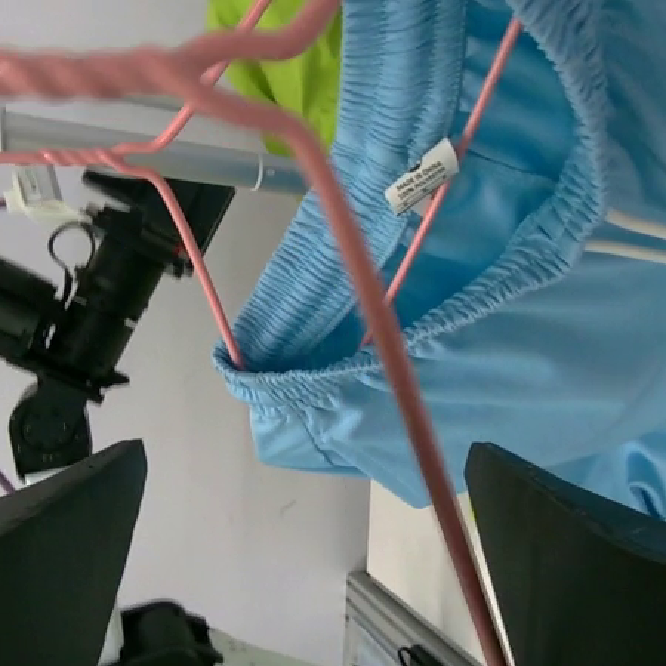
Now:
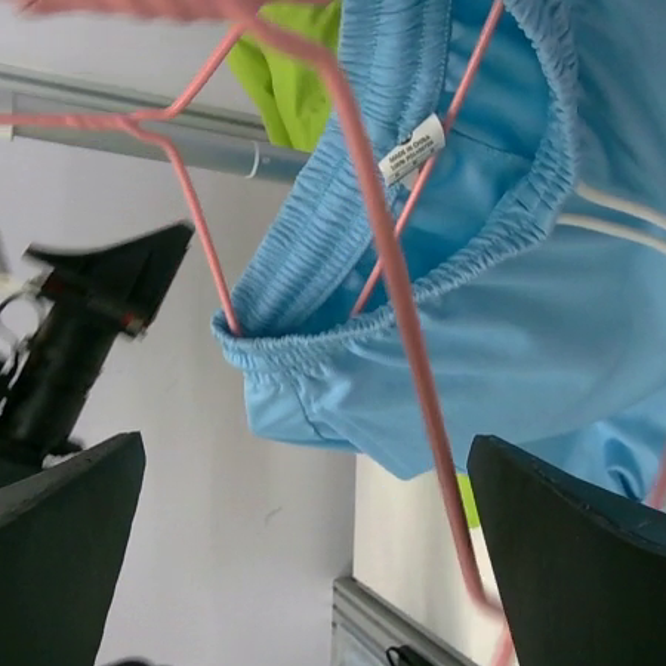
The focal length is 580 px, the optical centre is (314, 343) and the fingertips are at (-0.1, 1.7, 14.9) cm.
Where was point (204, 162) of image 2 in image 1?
[205, 176]
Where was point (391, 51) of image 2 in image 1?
[399, 70]
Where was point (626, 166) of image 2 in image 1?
[660, 182]
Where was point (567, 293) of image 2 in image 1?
[596, 318]
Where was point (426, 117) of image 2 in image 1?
[438, 141]
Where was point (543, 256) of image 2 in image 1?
[571, 282]
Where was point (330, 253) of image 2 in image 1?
[338, 281]
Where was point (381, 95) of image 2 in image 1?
[389, 117]
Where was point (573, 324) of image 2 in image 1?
[602, 349]
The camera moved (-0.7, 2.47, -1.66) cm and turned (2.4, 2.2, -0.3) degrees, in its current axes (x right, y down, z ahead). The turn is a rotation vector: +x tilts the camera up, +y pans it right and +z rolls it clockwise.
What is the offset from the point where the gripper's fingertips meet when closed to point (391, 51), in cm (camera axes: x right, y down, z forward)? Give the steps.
Match in image 1: (399, 70)
Lens distortion: small
Without the rotation = (399, 70) rotated by (-2.4, -2.2, 0.3) degrees = (376, 101)
Disparity in y = 101 - 51 = 50 px
Pixels from centre = 101 - 343 = -242 px
Depth = (focal length * move down - pixels from centre * move ahead) / disparity = (580 * 2.47 - (-242) * (-1.66)) / 50 = (1432.6 - 401.72) / 50 = 1030.88 / 50 = 20.6 cm
Right of the camera = (x - centre x) * depth / focal length = (391 - 314) * 20.6 / 580 = 2.7 cm
Down from the camera = (y - centre y) * depth / focal length = (51 - 343) * 20.6 / 580 = -10.4 cm
From the fingertips = (right, down, depth) - fingertips = (2.7, -10.4, 20.6) - (-0.1, 1.7, 14.9) = (2.8, -12.1, 5.7) cm
If I closed now, would that point be between the fingertips? no
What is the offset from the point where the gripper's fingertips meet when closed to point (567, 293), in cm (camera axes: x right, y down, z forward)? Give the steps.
Match in image 1: (596, 318)
Lens distortion: small
Without the rotation = (596, 318) rotated by (-2.4, -2.2, 0.3) degrees = (569, 344)
Disparity in y = 344 - 293 = 51 px
Pixels from centre = 344 - 343 = 1 px
Depth = (focal length * move down - pixels from centre * move ahead) / disparity = (580 * 2.47 - 1 * (-1.66)) / 51 = (1432.6 - (-1.66)) / 51 = 1434.26 / 51 = 28.1 cm
Right of the camera = (x - centre x) * depth / focal length = (567 - 314) * 28.1 / 580 = 12.3 cm
Down from the camera = (y - centre y) * depth / focal length = (293 - 343) * 28.1 / 580 = -2.4 cm
From the fingertips = (right, down, depth) - fingertips = (12.3, -2.4, 28.1) - (-0.1, 1.7, 14.9) = (12.4, -4.1, 13.2) cm
If I closed now, would that point be between the fingertips? no
